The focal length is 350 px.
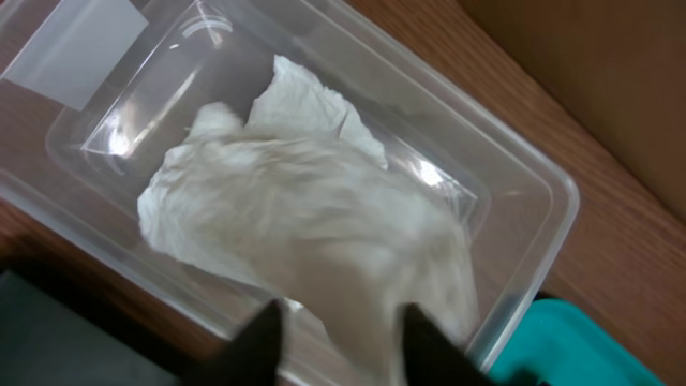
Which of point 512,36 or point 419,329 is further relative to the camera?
point 512,36

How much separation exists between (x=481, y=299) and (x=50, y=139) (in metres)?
0.375

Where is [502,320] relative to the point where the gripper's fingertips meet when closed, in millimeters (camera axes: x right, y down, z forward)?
(94, 41, 109)

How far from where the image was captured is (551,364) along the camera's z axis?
31.3 cm

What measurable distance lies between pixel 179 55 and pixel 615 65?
33.8 cm

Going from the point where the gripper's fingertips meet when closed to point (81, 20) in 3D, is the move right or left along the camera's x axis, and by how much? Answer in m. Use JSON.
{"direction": "left", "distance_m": 0.156}

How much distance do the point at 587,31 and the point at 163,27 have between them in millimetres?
321

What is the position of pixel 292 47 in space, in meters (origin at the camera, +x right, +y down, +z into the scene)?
(-0.043, -0.119, 0.283)

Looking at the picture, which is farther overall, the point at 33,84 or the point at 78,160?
the point at 78,160

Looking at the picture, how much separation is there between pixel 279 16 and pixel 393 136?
12.8cm

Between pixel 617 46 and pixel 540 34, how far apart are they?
5.7 cm

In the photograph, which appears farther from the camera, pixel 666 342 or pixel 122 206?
pixel 666 342

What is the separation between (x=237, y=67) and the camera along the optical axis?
0.287 metres

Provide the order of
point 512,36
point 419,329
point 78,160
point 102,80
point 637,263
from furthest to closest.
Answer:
1. point 637,263
2. point 512,36
3. point 78,160
4. point 102,80
5. point 419,329

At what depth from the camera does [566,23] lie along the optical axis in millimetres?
258

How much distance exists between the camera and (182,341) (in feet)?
0.917

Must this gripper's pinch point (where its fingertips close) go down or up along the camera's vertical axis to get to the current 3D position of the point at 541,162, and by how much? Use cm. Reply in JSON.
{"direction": "up", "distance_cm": 5.3}

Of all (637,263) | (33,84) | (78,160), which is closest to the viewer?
(33,84)

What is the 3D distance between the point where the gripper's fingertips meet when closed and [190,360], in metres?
0.244

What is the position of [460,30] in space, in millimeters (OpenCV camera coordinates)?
(104, -147, 311)

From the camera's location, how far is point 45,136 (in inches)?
10.43

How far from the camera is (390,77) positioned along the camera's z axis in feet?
0.724

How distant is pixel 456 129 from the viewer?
234 mm

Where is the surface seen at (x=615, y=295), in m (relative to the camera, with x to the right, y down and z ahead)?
(0.254, 0.095, 0.323)

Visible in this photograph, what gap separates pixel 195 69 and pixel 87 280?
0.189 meters

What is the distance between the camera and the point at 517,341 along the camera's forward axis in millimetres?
309

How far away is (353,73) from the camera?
257mm
